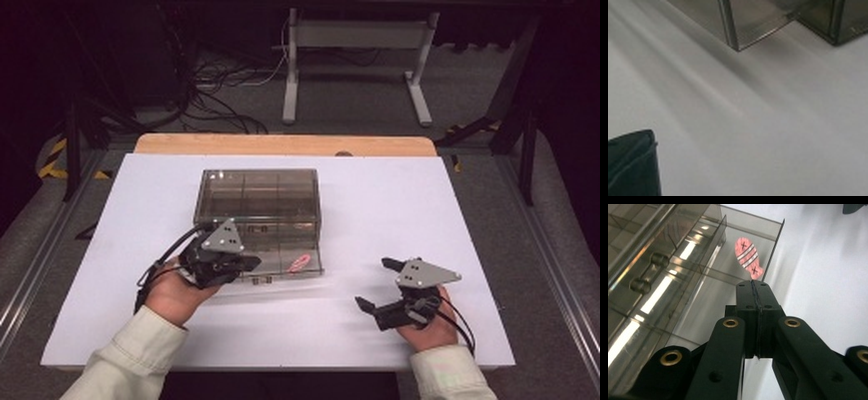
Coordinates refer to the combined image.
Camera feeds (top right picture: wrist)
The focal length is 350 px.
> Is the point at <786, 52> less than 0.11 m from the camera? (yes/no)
no
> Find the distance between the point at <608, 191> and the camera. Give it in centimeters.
6.7 cm
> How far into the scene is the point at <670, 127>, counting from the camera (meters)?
0.171 m
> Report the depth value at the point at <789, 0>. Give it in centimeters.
17.3 cm
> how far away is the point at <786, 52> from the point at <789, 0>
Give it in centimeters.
4.4 cm
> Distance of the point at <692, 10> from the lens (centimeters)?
18.6 cm
